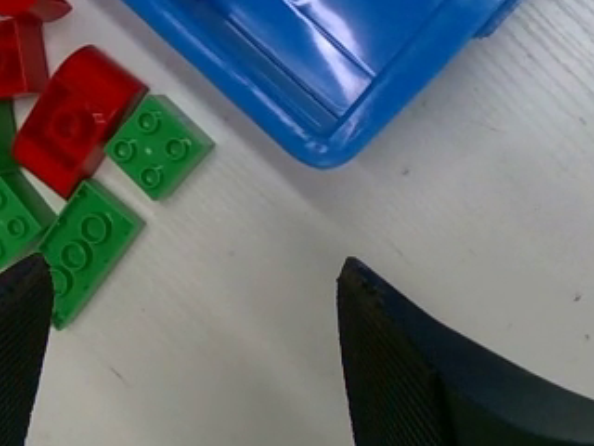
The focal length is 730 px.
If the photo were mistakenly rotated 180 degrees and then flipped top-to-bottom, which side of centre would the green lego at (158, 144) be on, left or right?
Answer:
right
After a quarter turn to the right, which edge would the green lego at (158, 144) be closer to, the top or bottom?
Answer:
top
